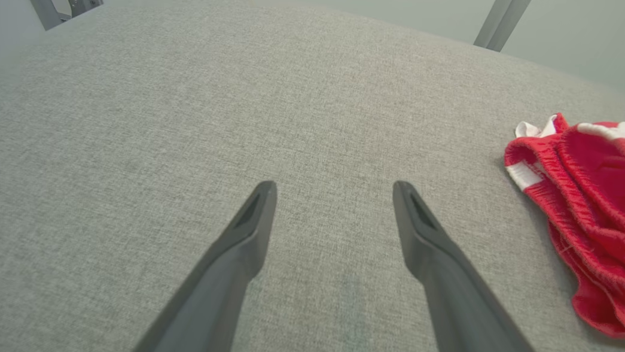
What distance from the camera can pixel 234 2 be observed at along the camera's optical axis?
1.006 ft

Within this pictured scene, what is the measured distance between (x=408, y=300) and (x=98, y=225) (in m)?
0.145

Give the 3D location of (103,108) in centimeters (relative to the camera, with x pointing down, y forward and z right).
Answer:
(-4.1, 18.2, -12.7)

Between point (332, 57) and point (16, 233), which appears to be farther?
point (332, 57)

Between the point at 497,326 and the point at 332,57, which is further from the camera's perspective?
the point at 332,57

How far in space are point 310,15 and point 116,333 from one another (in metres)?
0.313

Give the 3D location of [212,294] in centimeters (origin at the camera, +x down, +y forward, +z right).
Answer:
(2.8, 6.9, -2.3)

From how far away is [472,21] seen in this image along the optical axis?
584mm

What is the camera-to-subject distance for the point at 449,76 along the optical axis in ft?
0.847

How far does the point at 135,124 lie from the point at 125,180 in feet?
0.136

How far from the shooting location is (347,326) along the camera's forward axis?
122 millimetres

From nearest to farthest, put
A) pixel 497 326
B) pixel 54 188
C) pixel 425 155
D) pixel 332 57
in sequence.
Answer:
pixel 497 326 → pixel 54 188 → pixel 425 155 → pixel 332 57

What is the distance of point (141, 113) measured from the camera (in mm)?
183

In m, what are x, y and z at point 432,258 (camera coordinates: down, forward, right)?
(0.022, 0.076, 0.032)

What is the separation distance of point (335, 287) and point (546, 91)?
0.289 m

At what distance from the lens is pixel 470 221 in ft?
0.518

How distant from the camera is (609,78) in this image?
0.585 metres

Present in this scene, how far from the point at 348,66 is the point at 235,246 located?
0.203m

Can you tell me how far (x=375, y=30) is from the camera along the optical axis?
31.4 cm

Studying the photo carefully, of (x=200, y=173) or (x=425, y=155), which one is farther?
(x=425, y=155)

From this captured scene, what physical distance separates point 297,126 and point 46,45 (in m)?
0.205

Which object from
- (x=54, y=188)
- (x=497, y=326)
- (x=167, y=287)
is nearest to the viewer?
(x=497, y=326)

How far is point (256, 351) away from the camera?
0.376 ft
